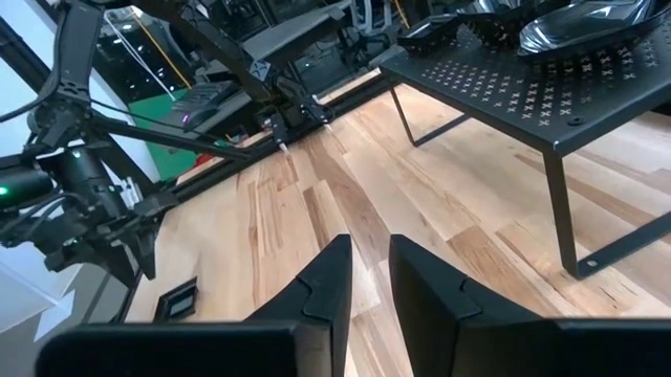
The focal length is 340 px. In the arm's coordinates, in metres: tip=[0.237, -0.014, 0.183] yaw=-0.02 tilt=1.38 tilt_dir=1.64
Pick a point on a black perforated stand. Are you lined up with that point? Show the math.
Black perforated stand: pixel (558, 104)
Going straight down, the gripper lands: below the picture
Offset right in the picture ≈ 0.122 m
Offset up in the picture ≈ 0.142 m
Picture right, in the arm's axes = (cos(yaw), sin(yaw)) = (cos(-0.02), sin(-0.02)) = (1.000, -0.020)
Picture up, in the arm's axes = (-sin(yaw), cos(yaw)) = (0.020, 1.000)
Move = offset right · picture right + offset up · picture up = 0.122 · (1.000, -0.020) + 0.142 · (0.020, 1.000) = (0.125, 0.140) m
New position = tip + move = (0.237, -0.014) + (0.125, 0.140) = (0.362, 0.126) m
Length of the move = √(0.125² + 0.140²) = 0.188 m
Lined up (within 0.02 m)? 0.188 ≥ 0.02, so no
